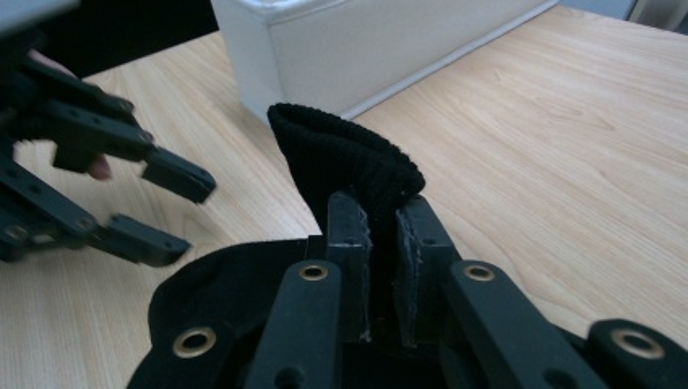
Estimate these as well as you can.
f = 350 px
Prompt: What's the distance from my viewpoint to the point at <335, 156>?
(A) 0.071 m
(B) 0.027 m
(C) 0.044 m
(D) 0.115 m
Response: (D)

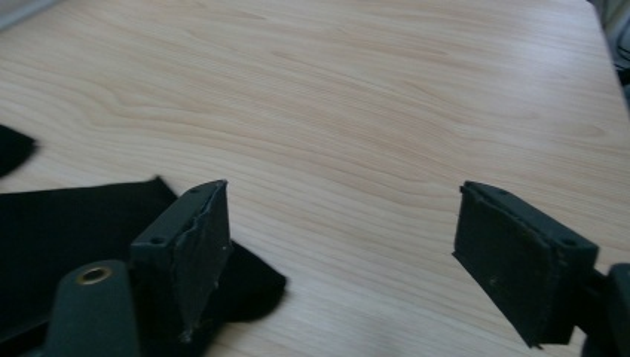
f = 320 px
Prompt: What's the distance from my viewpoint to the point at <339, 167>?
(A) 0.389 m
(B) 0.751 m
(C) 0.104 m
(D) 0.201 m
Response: (D)

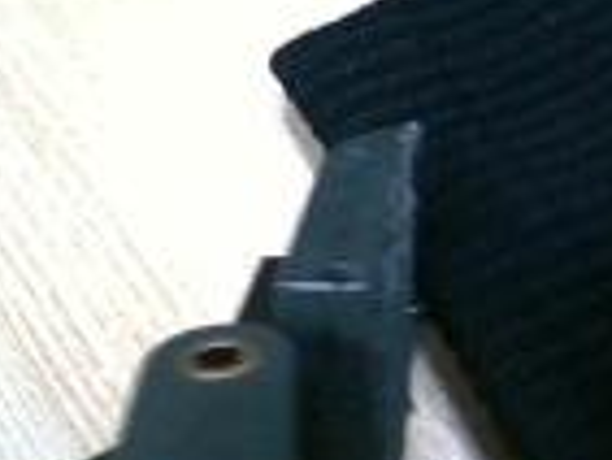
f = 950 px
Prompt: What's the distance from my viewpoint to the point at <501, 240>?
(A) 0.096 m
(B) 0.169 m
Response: (A)

